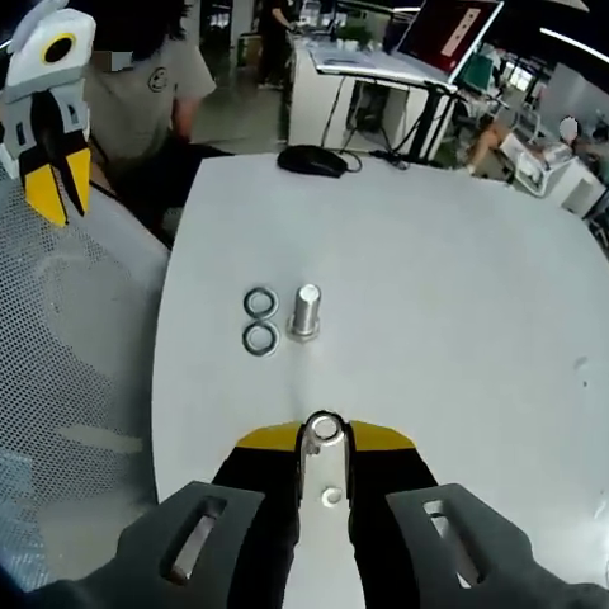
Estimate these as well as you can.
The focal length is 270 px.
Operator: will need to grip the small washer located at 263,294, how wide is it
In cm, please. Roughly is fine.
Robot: 3cm
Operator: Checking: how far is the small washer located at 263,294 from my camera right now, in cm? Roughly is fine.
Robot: 28cm
